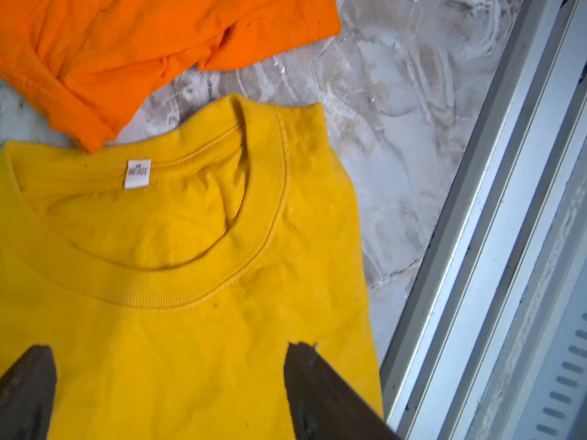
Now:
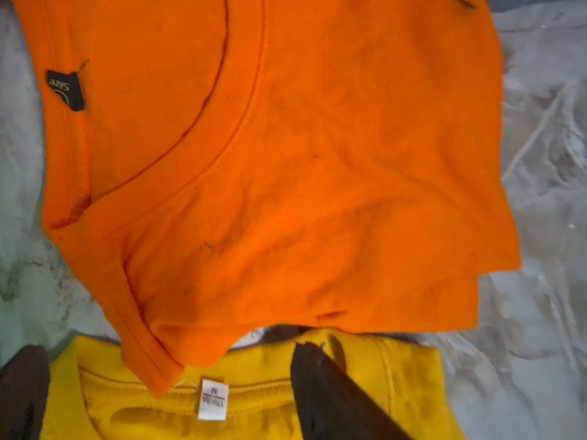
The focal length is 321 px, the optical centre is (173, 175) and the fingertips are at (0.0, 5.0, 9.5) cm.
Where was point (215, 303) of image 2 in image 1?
[117, 48]
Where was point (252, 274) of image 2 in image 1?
[142, 16]
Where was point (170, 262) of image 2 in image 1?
[74, 35]
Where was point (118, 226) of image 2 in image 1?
[22, 21]
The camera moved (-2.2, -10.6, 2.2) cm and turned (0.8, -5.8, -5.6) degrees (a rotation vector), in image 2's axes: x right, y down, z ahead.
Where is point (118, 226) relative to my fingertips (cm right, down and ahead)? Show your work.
Match in image 1: (22, 21)
Lens distortion: small
With the camera's turn undone = (22, 21) rotated by (-0.8, 5.8, 5.6) degrees = (75, 20)
Parallax in y = 20 - 226 = -206 px
Pixels from centre = 20 - 175 = -155 px
Depth = (focal length × move down - pixels from centre × move ahead) / parallax = (321 × (-10.6) - (-155) × 2.2) / (-206) = (-3402.6 - (-341)) / (-206) = -3061.6 / (-206) = 14.9 cm
Right of the camera ≈ -2.6 cm
Down from the camera ≈ 2.2 cm
Offset = (right, down, depth) - fingertips = (-2.6, 2.2, 14.9) - (0.0, 5.0, 9.5) = (-2.6, -2.8, 5.4) cm
Is that point where the fingertips would close? no
